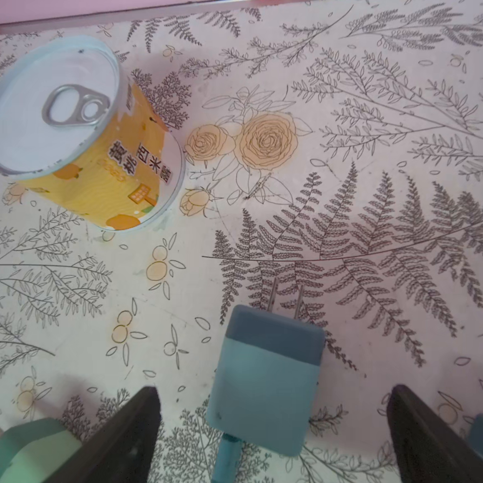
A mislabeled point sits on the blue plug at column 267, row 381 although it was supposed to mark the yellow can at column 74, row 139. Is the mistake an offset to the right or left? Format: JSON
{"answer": "right"}

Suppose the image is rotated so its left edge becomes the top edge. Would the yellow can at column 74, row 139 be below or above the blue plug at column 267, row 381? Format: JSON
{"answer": "above"}

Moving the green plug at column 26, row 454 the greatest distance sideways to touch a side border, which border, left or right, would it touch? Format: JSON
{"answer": "right"}

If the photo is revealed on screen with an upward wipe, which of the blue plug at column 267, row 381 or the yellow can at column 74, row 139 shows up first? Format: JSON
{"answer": "the blue plug"}

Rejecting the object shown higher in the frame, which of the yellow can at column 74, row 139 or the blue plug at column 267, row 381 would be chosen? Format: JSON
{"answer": "the blue plug"}

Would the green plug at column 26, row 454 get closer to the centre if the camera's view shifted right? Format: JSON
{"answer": "no"}

